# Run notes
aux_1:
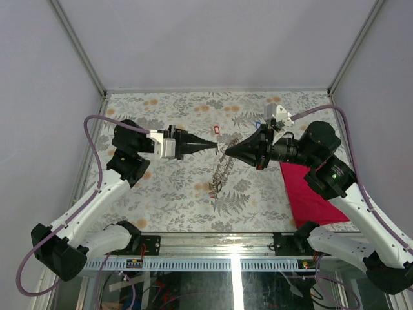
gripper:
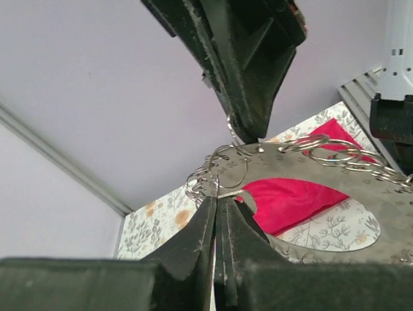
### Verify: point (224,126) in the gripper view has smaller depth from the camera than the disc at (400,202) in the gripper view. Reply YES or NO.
NO

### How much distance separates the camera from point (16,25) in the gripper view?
Maybe 70.2cm.

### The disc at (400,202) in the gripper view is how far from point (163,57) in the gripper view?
It comes to 67.3cm.

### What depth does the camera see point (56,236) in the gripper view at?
I'd say 78.7cm.

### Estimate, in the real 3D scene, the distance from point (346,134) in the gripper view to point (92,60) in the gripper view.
About 59.4cm apart.

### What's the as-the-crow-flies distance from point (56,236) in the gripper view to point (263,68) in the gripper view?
It's about 76.9cm.

